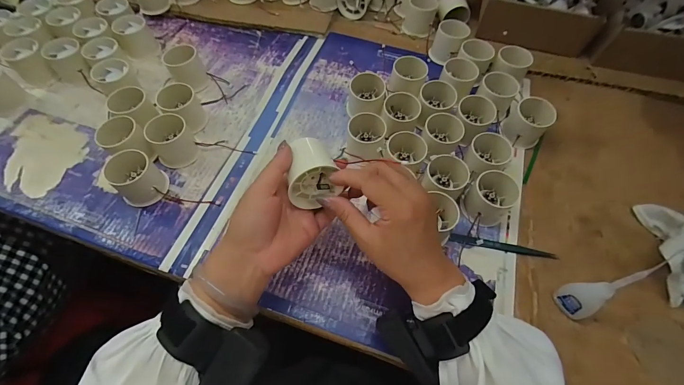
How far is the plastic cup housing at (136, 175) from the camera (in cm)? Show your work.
Edges: (113, 154), (159, 201)
Actual size across the view: about 8.1 cm
Apparent size = sqrt((159 - 113)^2 + (201 - 154)^2) = 66 px
Focal length: about 320 px
Depth = focal length * actual size / apparent size = 320 * 8.1 / 66 = 39.3 cm
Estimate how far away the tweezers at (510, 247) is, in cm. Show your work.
Edges: (449, 236), (556, 256)
Actual size across the view: about 13.4 cm
Apparent size = sqrt((556 - 449)^2 + (256 - 236)^2) = 109 px
Depth = focal length * actual size / apparent size = 320 * 13.4 / 109 = 39.3 cm
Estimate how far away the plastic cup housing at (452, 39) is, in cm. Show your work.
Edges: (461, 21), (433, 61)
Actual size across the view: about 8.2 cm
Apparent size = sqrt((461 - 433)^2 + (61 - 21)^2) = 49 px
Depth = focal length * actual size / apparent size = 320 * 8.2 / 49 = 53.6 cm
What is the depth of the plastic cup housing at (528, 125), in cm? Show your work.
Edges: (548, 101), (511, 143)
Actual size across the view: about 7.8 cm
Apparent size = sqrt((548 - 511)^2 + (143 - 101)^2) = 56 px
Depth = focal length * actual size / apparent size = 320 * 7.8 / 56 = 44.6 cm
